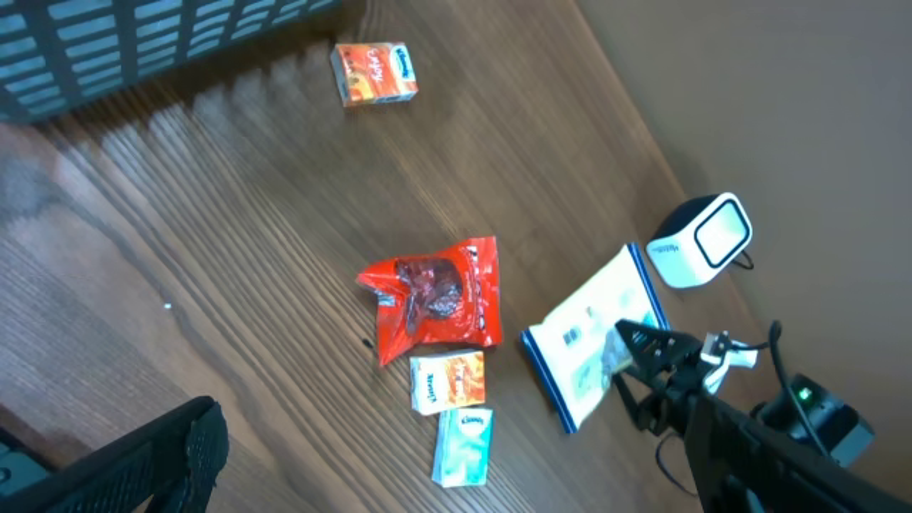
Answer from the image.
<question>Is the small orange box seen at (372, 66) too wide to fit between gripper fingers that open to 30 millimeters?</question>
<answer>Yes.</answer>
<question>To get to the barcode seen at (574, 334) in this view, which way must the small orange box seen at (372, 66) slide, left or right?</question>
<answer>Right.</answer>
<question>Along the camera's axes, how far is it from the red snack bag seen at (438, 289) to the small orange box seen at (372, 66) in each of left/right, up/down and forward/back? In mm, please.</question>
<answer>Left by 62 millimeters / up by 211 millimeters / forward by 10 millimeters.</answer>
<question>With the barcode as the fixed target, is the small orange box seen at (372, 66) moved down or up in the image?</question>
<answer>Down.</answer>
